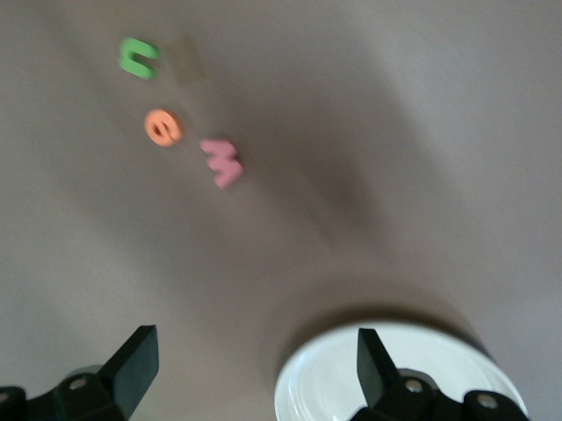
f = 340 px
Operator: Depth to the beige plate seen at [329, 379], please. Answer in inches. Tell me briefly.
Robot: I'd say 11.6 inches.
